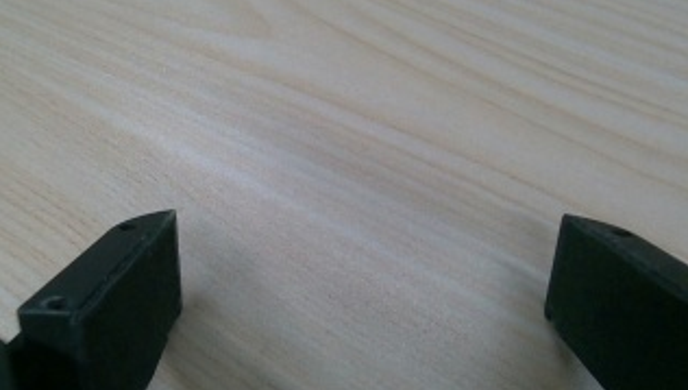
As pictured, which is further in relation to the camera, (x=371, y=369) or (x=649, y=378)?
(x=371, y=369)

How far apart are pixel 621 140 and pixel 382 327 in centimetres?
8.3

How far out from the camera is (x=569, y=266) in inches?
3.32

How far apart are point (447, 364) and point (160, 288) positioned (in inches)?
2.34

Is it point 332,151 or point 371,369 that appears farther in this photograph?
point 332,151

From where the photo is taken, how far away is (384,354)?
0.325 ft

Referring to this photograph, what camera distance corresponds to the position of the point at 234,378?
0.095 metres

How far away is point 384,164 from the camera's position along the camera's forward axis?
0.122 meters

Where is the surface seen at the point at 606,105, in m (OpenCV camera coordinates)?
(0.073, -0.025, 0.136)

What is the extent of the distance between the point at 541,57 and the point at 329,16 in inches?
2.55

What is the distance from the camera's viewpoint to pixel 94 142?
0.396 ft

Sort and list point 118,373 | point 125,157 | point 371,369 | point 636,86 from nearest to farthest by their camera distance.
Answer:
point 118,373
point 371,369
point 125,157
point 636,86

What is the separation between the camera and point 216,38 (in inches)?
5.58

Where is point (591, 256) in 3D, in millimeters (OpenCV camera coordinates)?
(40, 10, 79)

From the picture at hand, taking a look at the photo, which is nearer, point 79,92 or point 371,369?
point 371,369

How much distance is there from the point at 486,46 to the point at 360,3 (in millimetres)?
42

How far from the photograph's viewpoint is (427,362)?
0.323 ft

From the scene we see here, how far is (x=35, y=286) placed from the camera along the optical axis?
10.1 cm

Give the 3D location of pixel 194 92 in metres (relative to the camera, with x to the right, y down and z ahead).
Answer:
(-0.042, -0.029, 0.131)

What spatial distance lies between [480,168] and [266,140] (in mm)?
56

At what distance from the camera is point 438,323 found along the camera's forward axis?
10.3 centimetres

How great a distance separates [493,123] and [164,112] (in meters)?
0.089

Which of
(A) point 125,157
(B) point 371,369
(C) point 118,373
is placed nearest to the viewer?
(C) point 118,373
